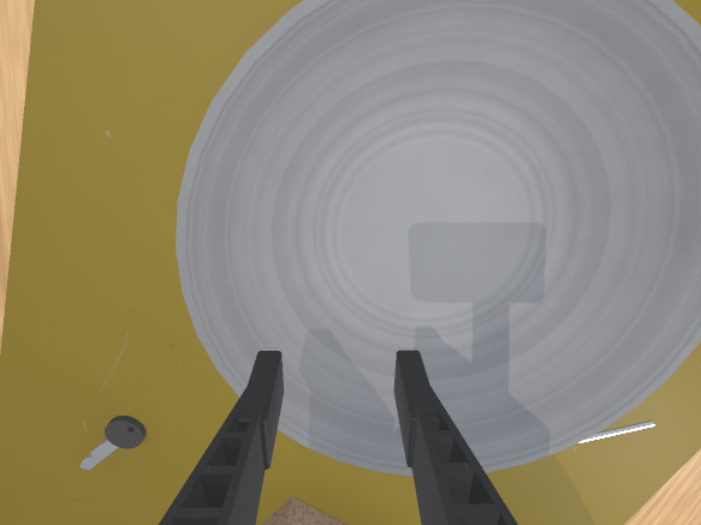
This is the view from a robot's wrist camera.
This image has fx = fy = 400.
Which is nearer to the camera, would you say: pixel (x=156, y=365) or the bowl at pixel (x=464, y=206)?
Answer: the bowl at pixel (x=464, y=206)
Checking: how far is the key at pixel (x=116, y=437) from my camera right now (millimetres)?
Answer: 212 mm
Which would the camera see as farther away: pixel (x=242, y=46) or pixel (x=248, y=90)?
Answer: pixel (x=242, y=46)
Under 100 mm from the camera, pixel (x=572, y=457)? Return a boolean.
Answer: false
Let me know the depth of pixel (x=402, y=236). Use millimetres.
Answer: 167 mm
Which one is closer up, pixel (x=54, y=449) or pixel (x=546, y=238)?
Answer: pixel (x=546, y=238)
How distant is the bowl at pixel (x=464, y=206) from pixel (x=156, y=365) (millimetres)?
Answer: 164 mm
